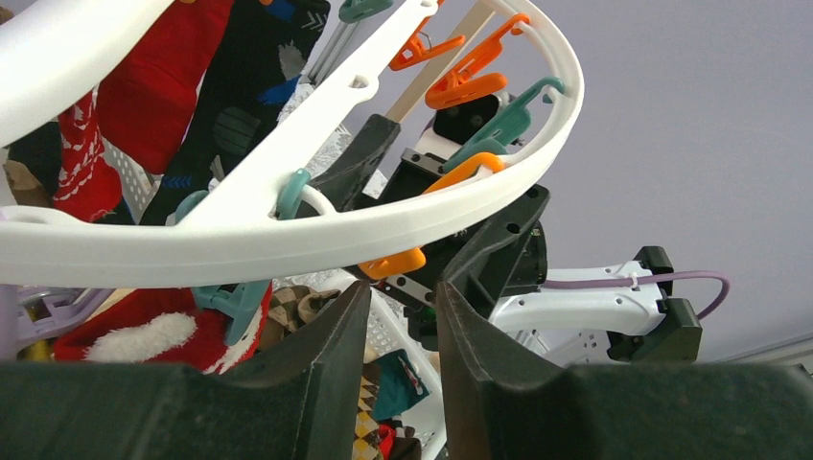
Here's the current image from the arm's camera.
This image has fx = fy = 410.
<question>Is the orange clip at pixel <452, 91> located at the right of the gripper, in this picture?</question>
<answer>yep</answer>
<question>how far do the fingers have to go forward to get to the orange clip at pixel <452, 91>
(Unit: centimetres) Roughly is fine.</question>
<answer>16 cm ahead.</answer>
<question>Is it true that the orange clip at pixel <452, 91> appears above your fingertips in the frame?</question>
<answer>Yep.</answer>
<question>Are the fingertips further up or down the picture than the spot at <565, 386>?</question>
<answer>In the picture, the fingertips appear further up.</answer>
